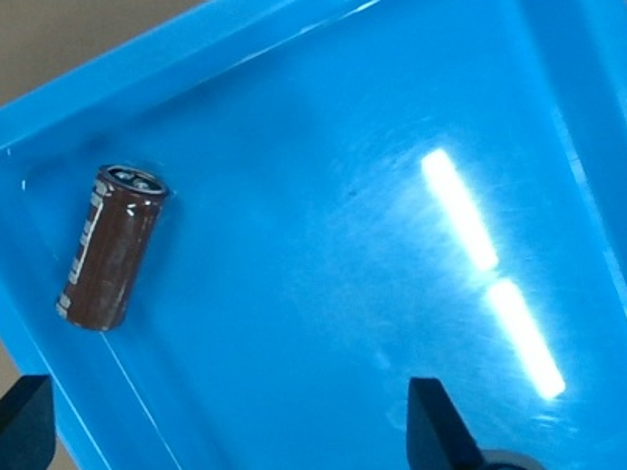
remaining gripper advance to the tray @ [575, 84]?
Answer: 6.8 cm
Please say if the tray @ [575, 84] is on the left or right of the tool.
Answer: right
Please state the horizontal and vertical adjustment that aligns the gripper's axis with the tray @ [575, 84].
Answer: right: 12.5 cm / up: 9.4 cm
